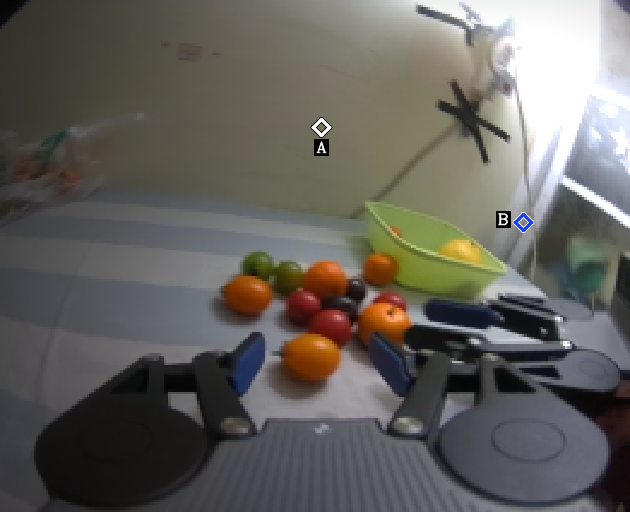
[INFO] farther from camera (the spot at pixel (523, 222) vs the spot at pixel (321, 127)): spot at pixel (523, 222)
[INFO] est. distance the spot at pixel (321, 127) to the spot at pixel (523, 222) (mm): 576
